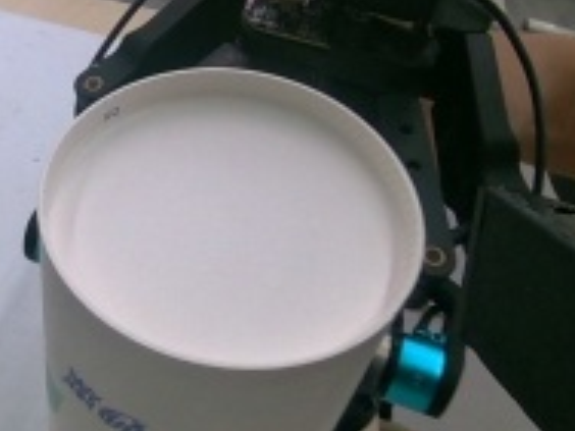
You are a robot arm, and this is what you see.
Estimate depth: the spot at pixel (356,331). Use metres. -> 0.086
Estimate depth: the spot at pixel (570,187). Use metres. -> 0.372
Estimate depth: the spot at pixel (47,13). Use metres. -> 0.500
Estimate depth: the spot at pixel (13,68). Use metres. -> 0.406
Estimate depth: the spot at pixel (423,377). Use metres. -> 0.141
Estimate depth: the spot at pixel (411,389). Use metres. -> 0.141
